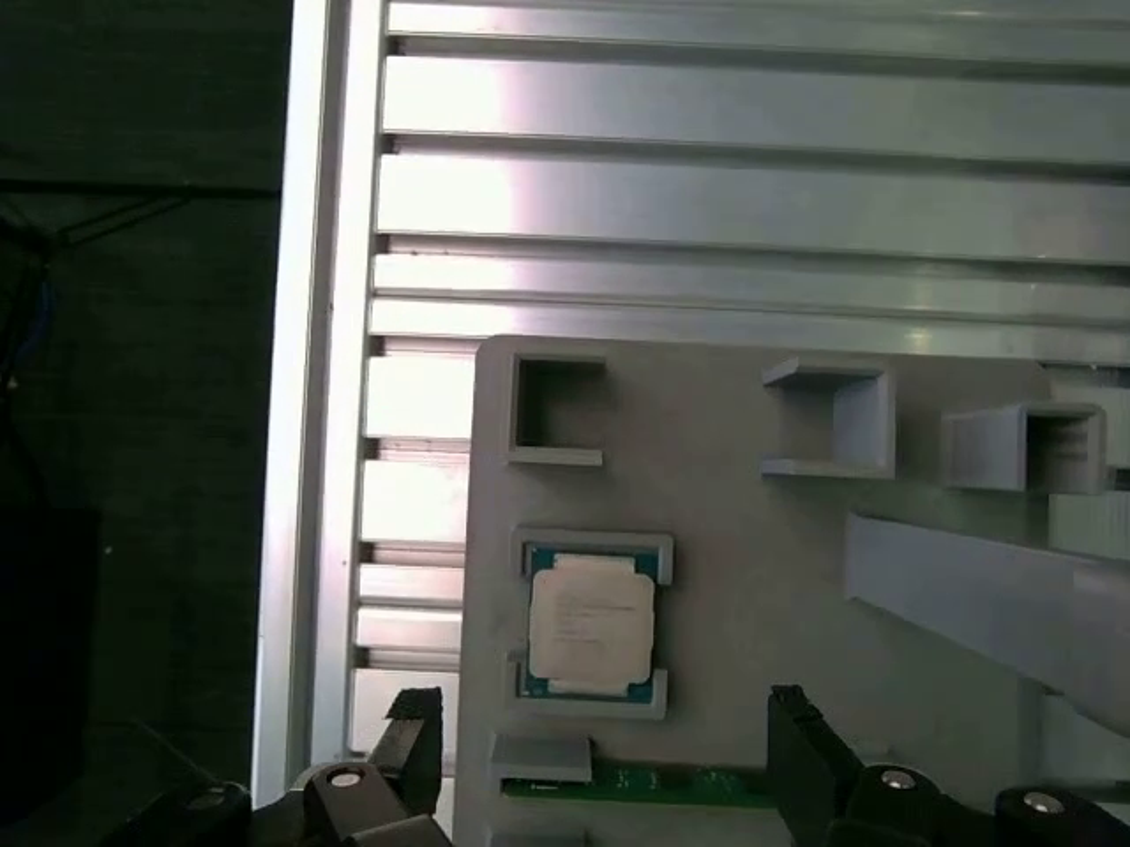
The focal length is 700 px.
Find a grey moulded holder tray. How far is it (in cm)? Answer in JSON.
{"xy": [837, 397], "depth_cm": 25.9}
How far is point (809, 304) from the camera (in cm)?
27.1
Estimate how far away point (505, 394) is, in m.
0.224
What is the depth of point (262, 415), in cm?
111.0
